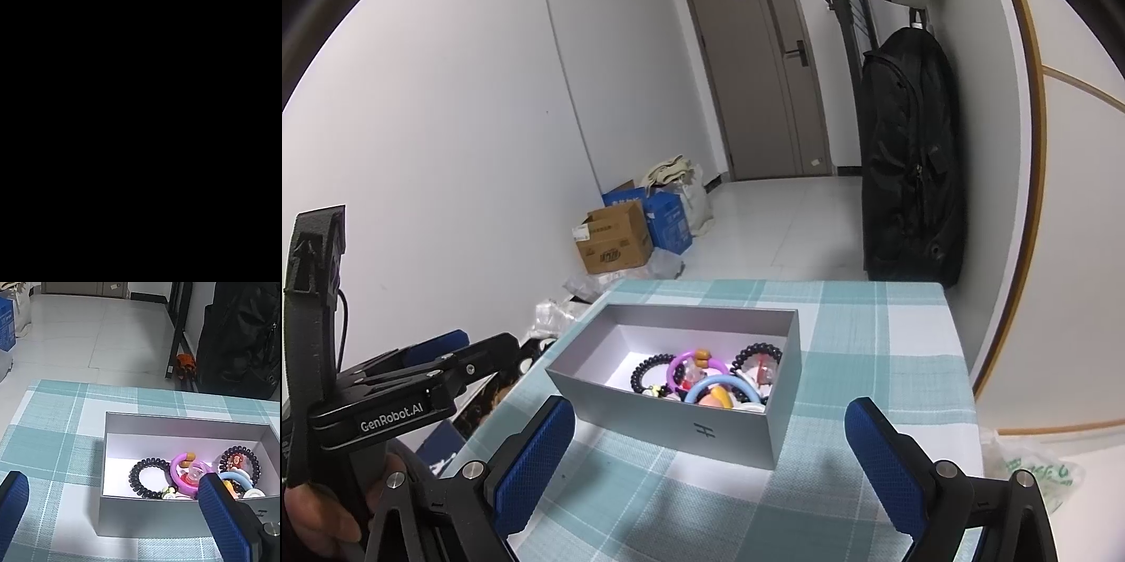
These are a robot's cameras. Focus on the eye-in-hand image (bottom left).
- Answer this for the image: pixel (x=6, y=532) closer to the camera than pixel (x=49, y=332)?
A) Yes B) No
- A) Yes
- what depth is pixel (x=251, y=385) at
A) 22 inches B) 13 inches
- A) 22 inches
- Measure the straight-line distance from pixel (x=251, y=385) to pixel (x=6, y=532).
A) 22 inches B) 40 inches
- A) 22 inches
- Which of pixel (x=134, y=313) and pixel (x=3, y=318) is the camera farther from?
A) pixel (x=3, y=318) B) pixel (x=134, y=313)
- B) pixel (x=134, y=313)
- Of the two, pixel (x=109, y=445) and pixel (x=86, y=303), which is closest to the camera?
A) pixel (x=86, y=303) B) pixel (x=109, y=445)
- B) pixel (x=109, y=445)
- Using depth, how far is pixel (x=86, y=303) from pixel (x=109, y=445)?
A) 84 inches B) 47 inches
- A) 84 inches
